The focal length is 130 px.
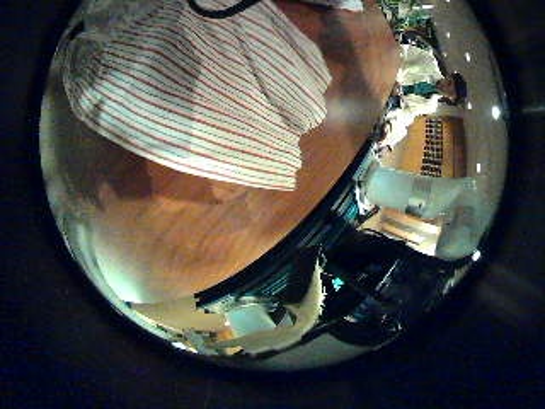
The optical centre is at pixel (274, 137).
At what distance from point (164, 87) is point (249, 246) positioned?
0.119 meters

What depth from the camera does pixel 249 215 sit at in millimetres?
82

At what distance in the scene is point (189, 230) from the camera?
0.062 meters

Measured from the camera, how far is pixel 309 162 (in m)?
0.103

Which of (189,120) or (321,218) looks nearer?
(189,120)

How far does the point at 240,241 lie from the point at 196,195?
5.1 centimetres

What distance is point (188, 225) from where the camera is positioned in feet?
0.203

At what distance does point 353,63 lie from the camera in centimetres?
12.9

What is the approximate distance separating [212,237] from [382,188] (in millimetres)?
332

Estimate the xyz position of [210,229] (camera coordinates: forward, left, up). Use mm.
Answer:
(69, 43, -61)

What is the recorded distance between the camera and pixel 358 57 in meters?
0.135

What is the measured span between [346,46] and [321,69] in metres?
0.098

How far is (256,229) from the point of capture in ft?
0.279

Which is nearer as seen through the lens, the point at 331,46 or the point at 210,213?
the point at 210,213

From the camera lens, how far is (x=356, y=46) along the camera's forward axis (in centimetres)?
13.4

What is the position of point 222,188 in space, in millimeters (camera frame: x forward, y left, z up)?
(72, 32, -31)

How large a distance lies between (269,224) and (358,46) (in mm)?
238

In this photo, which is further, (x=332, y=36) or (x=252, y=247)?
(x=332, y=36)

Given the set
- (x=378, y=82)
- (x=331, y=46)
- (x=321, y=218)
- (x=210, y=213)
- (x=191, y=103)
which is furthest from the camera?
(x=321, y=218)

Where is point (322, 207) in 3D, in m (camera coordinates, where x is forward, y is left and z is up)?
(0.224, -0.094, -0.134)

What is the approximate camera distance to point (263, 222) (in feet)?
0.286

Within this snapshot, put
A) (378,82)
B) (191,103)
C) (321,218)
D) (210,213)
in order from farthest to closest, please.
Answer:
(321,218) → (378,82) → (210,213) → (191,103)

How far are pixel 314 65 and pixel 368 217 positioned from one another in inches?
18.80
